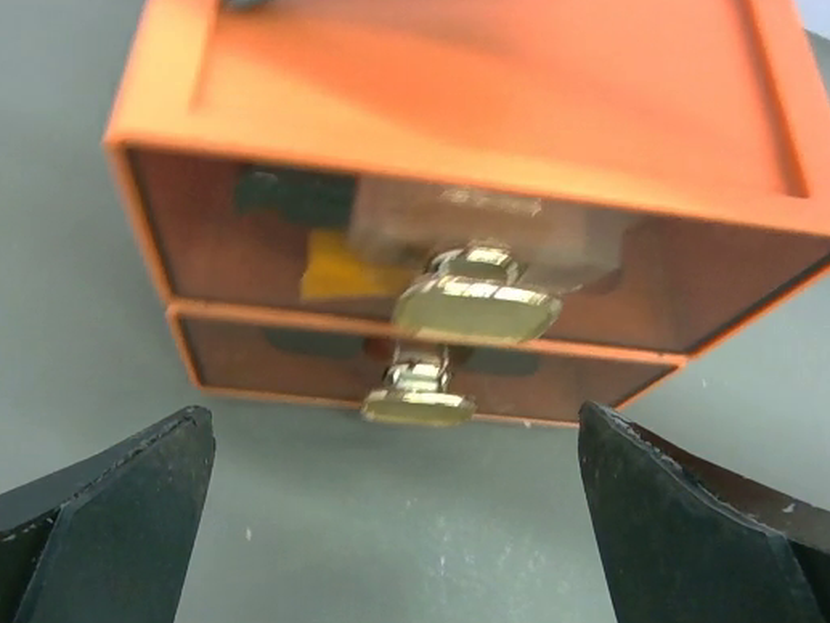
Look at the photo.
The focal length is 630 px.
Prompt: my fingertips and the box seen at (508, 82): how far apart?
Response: 8.3cm.

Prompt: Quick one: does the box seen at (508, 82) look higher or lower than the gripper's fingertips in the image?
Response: Higher.

